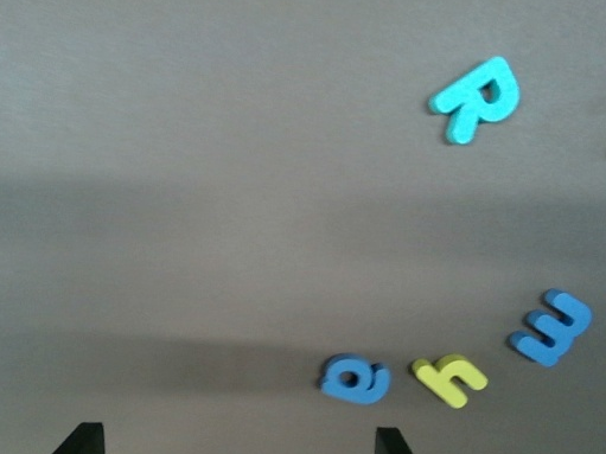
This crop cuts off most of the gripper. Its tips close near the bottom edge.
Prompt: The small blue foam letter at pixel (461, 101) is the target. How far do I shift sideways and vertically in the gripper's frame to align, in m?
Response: 0.095 to the right, 0.135 up

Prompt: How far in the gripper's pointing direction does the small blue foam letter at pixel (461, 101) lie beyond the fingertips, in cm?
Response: 4.9

